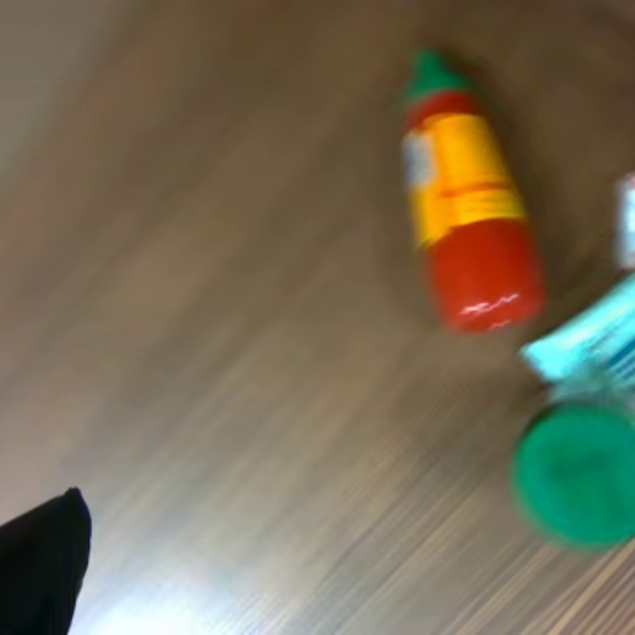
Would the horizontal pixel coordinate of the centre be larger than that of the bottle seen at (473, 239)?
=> No.
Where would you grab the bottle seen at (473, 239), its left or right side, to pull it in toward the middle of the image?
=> Left.
